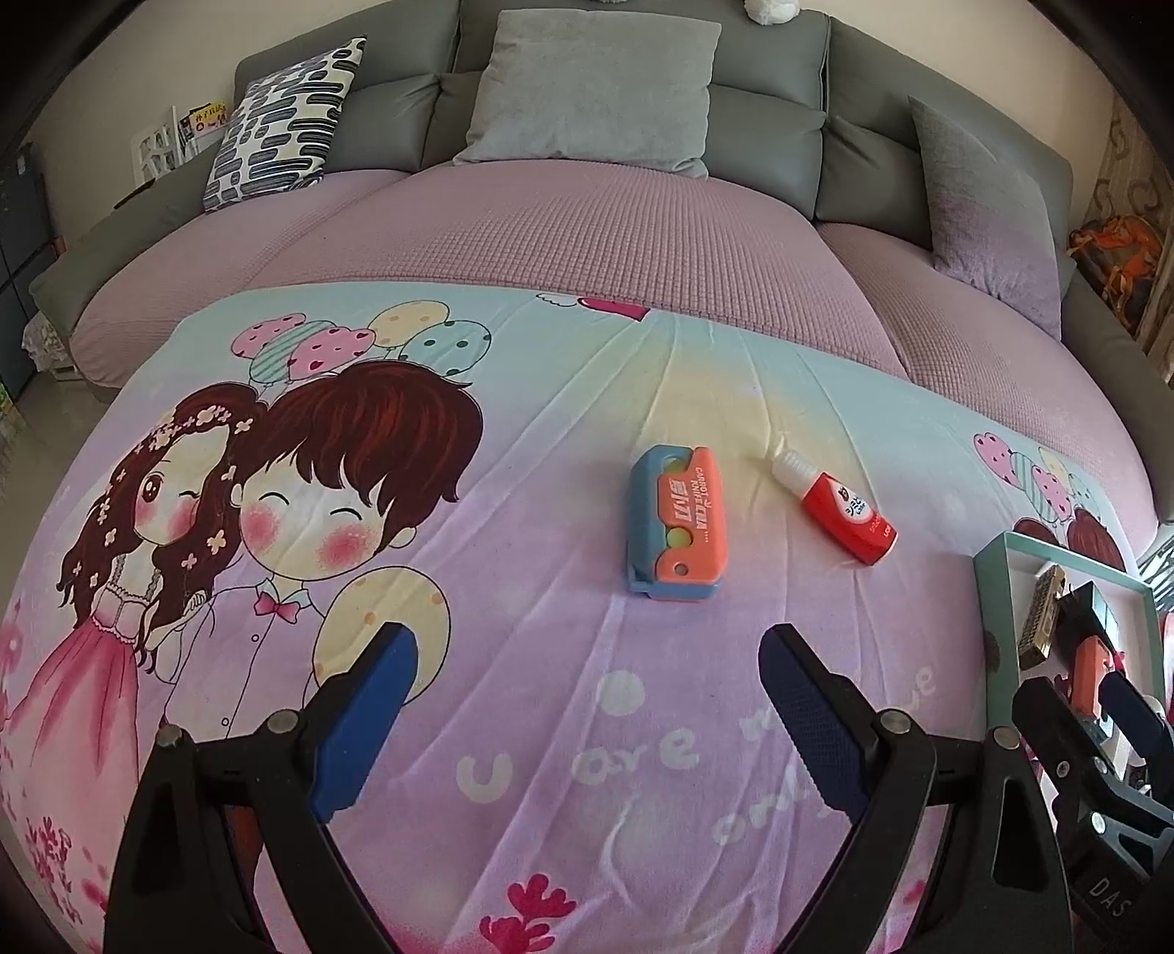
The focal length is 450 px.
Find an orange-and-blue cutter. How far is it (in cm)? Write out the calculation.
Pixel: (679, 551)
Edges: (627, 522), (725, 523)
Size in the image = sqrt((725 - 627)**2 + (523 - 522)**2) = 98 px
Real size ~ 4.1 cm
Distance from the camera = focal length * real size / size in the image = 450 * 4.1 / 98 = 18.8 cm
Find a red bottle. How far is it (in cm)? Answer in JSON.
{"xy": [841, 511], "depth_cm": 19.2}
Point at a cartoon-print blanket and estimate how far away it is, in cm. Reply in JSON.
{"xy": [323, 461], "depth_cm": 20.4}
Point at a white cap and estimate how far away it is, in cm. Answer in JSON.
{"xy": [792, 468], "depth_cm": 20.9}
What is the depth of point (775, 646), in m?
0.102
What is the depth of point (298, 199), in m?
0.537
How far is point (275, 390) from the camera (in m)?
0.230
